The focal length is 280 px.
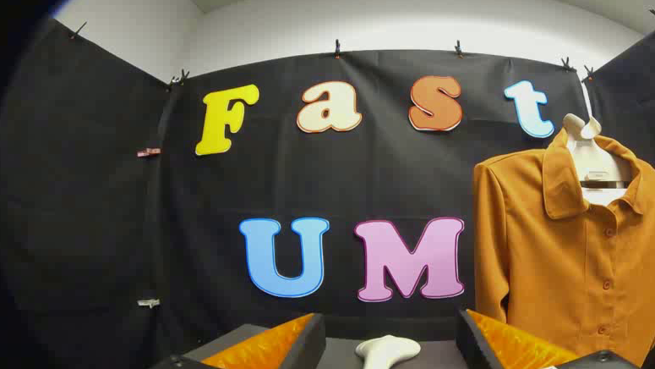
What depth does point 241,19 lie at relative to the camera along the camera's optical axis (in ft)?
4.233

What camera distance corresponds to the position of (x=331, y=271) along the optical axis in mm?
884

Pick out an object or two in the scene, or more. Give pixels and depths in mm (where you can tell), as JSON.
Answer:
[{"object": "pale hanger", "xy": [589, 150]}, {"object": "orange-brown button-front shirt", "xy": [572, 256], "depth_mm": 271}]

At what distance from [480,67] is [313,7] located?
940 mm

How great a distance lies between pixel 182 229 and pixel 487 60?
152.0cm

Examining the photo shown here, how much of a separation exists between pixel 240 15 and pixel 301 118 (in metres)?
1.037

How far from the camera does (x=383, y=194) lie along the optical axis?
89.7 cm

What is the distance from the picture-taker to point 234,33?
1267 mm

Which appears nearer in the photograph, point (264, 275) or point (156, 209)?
point (264, 275)

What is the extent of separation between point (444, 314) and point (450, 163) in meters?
0.592

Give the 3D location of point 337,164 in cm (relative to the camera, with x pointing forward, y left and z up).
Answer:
(95.3, -3.3, 7.8)

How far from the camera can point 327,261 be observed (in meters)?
0.894

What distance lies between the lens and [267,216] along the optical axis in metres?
0.975

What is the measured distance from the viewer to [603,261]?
0.804 ft

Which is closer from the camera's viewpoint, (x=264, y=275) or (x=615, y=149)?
(x=615, y=149)

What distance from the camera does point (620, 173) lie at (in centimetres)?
27.1

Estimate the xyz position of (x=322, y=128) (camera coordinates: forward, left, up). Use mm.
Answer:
(991, 24, 233)
